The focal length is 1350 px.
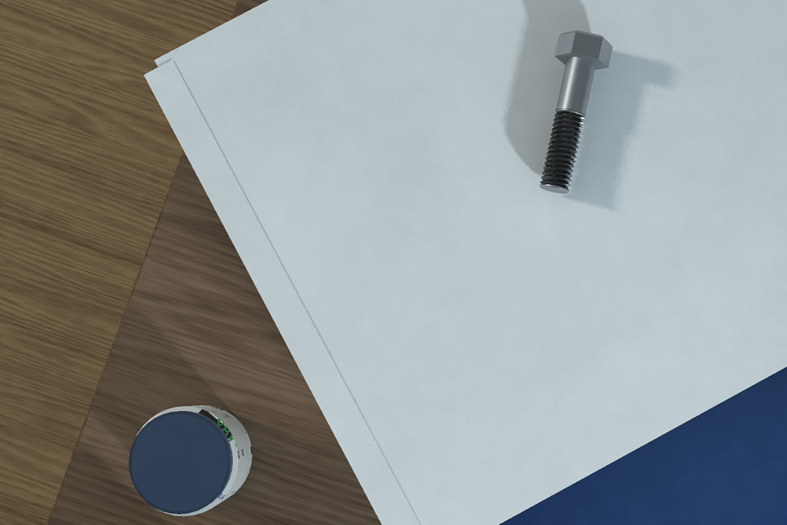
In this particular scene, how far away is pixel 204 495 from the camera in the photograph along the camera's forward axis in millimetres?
849

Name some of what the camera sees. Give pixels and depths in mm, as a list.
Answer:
- bolt [572, 103]: 519 mm

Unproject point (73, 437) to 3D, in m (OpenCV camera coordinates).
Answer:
(-0.418, 0.228, 1.760)

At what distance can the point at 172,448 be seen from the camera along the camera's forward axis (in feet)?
2.794

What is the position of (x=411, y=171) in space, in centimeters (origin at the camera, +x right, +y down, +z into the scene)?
(0.7, -3.6, 53.2)

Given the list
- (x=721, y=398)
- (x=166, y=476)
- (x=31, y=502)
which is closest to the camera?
(x=721, y=398)

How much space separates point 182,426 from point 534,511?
11.99 inches

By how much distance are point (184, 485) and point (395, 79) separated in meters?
0.402

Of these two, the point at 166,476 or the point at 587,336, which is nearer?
the point at 587,336

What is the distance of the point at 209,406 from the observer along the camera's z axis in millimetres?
943

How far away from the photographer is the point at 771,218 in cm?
53.0

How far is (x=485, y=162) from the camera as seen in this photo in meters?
0.532

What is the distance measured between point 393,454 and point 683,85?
18.5cm

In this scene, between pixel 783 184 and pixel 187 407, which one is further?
pixel 187 407

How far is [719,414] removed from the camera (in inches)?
24.68

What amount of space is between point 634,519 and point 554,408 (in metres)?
0.127

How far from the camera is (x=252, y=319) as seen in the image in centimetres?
97.1

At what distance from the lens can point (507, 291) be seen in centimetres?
52.7
